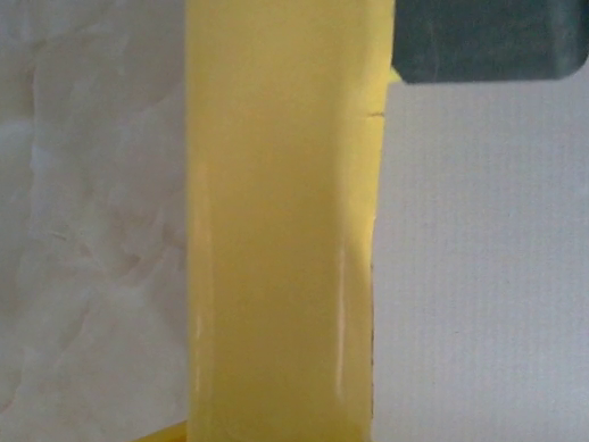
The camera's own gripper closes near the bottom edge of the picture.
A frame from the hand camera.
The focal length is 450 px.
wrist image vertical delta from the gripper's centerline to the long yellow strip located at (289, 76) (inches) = up 3
